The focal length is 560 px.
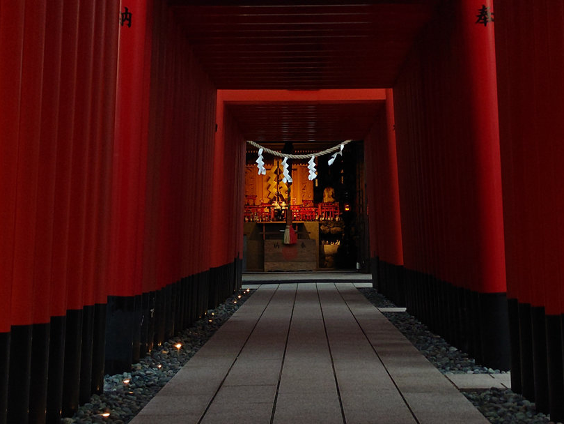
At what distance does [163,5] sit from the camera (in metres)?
4.82

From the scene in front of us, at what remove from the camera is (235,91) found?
345 inches

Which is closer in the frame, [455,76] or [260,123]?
[455,76]

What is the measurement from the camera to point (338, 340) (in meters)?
5.20

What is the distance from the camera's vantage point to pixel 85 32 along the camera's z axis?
3053mm

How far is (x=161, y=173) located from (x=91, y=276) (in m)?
1.87

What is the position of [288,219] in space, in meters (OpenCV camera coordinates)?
(0.22, 0.24, 17.85)

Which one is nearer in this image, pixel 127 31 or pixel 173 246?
pixel 127 31

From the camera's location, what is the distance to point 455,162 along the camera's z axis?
443cm

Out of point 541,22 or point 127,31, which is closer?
point 541,22

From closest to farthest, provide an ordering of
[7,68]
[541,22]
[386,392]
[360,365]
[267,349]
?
[7,68], [541,22], [386,392], [360,365], [267,349]

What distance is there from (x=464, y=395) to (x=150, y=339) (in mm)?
2613

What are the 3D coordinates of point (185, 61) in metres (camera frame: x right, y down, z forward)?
(-0.99, -1.54, 5.82)

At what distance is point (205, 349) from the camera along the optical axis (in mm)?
4840

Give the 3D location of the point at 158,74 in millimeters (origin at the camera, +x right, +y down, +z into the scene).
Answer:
(-1013, -1127, 4654)

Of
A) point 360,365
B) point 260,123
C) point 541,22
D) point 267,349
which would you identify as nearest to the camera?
point 541,22

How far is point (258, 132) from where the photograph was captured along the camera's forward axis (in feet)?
35.8

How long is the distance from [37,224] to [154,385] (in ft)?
4.93

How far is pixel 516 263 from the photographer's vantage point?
3.16m

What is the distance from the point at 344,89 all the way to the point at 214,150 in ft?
7.12

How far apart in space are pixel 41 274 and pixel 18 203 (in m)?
0.42

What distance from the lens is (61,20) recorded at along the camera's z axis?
107 inches

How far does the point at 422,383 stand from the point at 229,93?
20.5 feet
